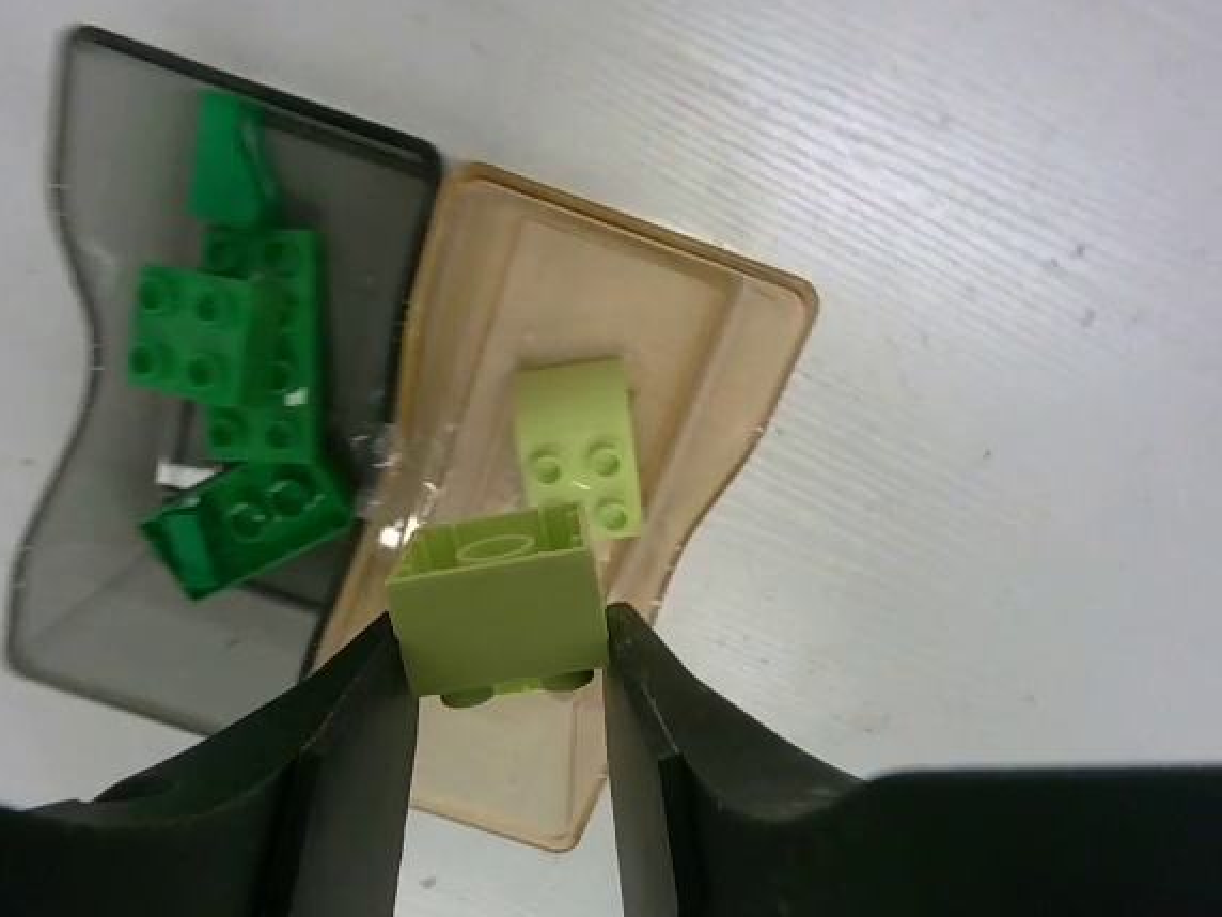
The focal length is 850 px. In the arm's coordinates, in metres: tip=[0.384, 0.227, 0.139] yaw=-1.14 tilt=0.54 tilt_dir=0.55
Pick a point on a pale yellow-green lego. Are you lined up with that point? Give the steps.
Pale yellow-green lego: pixel (496, 597)
Where the gripper would land: (512, 622)
Offset right in the image: about 0.000 m
Offset up in the image: about 0.012 m
Image right, in the arm's axes = (cos(yaw), sin(yaw)) = (cos(-1.14), sin(-1.14)) = (0.418, -0.909)
Image up, in the arm's axes = (-sin(yaw), cos(yaw)) = (0.909, 0.418)
Move = offset right * image right + offset up * image up = 0.000 * (0.418, -0.909) + 0.012 * (0.909, 0.418) = (0.011, 0.005) m
Target = tip + move = (0.384, 0.227) + (0.011, 0.005) = (0.395, 0.232) m
Length of the move = sqrt(0.011^2 + 0.005^2) = 0.012 m
Lined up (within 0.02 m)? 0.012 < 0.02, so yes
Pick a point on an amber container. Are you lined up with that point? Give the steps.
Amber container: pixel (721, 358)
Where the gripper would land: (512, 622)
Offset right in the image: about 0.048 m
Offset up in the image: about 0.028 m
Image right, in the arm's axes = (cos(yaw), sin(yaw)) = (cos(-1.14), sin(-1.14)) = (0.418, -0.909)
Image up, in the arm's axes = (-sin(yaw), cos(yaw)) = (0.909, 0.418)
Move = offset right * image right + offset up * image up = 0.048 * (0.418, -0.909) + 0.028 * (0.909, 0.418) = (0.046, -0.032) m
Target = tip + move = (0.384, 0.227) + (0.046, -0.032) = (0.430, 0.195) m
Length of the move = sqrt(0.046^2 + (-0.032)^2) = 0.056 m
Lined up (within 0.02 m)? 0.056 >= 0.02, so no
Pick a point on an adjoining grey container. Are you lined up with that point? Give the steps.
Adjoining grey container: pixel (90, 603)
Where the gripper would land: (512, 622)
Offset right in the image: about -0.160 m
Offset up in the image: about -0.055 m (as if seen from straight overhead; perspective puts the point's pixel above the landing spot)
Image right, in the arm's axes = (cos(yaw), sin(yaw)) = (cos(-1.14), sin(-1.14)) = (0.418, -0.909)
Image up, in the arm's axes = (-sin(yaw), cos(yaw)) = (0.909, 0.418)
Move = offset right * image right + offset up * image up = -0.160 * (0.418, -0.909) + (-0.055) * (0.909, 0.418) = (-0.117, 0.122) m
Target = tip + move = (0.384, 0.227) + (-0.117, 0.122) = (0.267, 0.349) m
Length of the move = sqrt((-0.117)^2 + 0.122^2) = 0.169 m
Lined up (within 0.02 m)? 0.169 >= 0.02, so no
